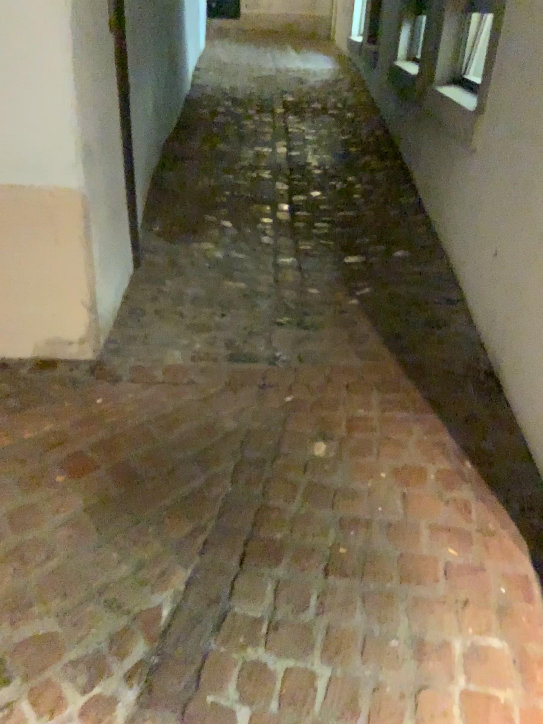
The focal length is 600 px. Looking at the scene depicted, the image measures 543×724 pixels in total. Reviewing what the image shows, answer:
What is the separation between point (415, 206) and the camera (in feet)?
11.3

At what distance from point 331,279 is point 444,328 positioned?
0.58 m

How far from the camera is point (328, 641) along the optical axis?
1.28 m

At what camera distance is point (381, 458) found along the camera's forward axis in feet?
5.77

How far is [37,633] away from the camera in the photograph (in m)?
1.26

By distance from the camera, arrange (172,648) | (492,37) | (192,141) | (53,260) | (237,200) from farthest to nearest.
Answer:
(192,141) > (237,200) > (492,37) > (53,260) > (172,648)

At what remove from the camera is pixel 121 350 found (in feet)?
6.96

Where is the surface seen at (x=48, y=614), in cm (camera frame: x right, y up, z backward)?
(-48, -56, -130)

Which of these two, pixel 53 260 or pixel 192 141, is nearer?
pixel 53 260

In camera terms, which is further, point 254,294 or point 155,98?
point 155,98

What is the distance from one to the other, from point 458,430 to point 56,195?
1.40m

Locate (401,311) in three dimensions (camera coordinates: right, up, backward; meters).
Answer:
(0.54, 0.18, -2.48)

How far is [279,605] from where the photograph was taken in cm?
135

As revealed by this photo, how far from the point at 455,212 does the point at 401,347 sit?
2.79 ft

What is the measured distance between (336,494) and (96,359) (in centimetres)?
95

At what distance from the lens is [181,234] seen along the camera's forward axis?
300 centimetres

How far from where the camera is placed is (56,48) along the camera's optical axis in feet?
5.29

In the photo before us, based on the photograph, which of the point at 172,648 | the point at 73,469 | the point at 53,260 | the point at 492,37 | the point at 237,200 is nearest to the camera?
the point at 172,648

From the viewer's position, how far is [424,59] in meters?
3.65

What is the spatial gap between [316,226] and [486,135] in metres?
1.05

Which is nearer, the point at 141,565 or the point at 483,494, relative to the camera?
the point at 141,565

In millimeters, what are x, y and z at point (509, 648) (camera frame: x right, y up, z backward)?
(506, -622, -1281)

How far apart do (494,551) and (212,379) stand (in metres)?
1.02
